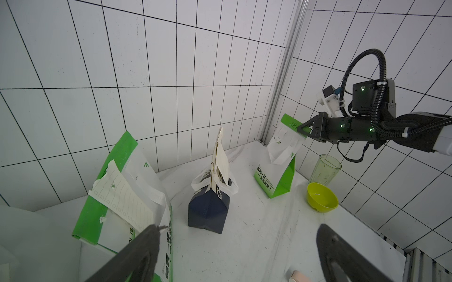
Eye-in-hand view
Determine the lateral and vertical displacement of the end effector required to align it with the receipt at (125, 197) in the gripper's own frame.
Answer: Left by 0.175 metres and down by 0.102 metres
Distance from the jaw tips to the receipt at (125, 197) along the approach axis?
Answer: 0.127 metres
